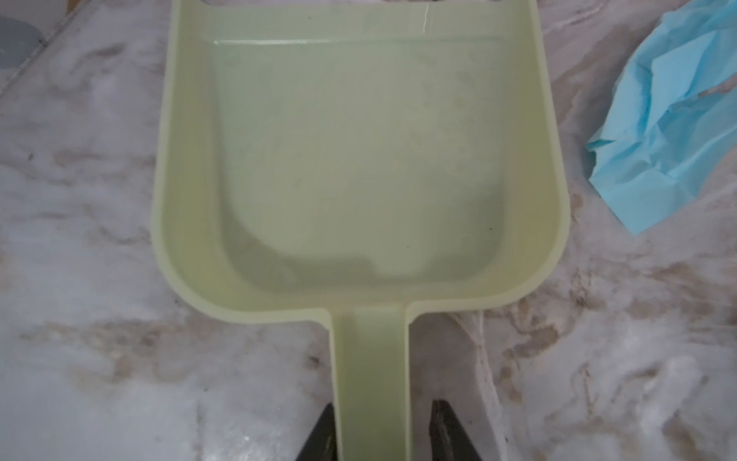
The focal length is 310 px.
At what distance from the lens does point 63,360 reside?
0.11 metres

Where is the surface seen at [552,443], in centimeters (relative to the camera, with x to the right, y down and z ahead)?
(6.2, 6.7, 9.8)

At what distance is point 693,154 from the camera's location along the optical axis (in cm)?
9.9

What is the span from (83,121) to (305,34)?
3.44 inches

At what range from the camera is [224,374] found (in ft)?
0.35

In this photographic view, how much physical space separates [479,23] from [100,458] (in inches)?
7.70

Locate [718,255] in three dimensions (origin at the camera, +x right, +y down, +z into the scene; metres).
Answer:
(0.129, 0.009, 0.107)

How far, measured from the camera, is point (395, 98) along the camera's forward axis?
0.12 metres

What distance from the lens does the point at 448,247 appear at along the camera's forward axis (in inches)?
4.30

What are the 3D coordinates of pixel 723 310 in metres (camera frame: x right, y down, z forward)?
(0.128, 0.027, 0.103)

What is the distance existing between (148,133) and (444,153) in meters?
0.11

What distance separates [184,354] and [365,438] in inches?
2.69

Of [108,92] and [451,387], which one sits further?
[108,92]

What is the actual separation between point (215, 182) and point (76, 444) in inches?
3.59

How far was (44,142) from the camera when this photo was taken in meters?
0.12

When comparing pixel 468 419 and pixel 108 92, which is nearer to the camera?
pixel 468 419

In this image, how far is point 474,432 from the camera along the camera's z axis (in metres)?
0.10

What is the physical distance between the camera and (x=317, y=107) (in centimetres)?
12.0

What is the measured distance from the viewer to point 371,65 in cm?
12.2
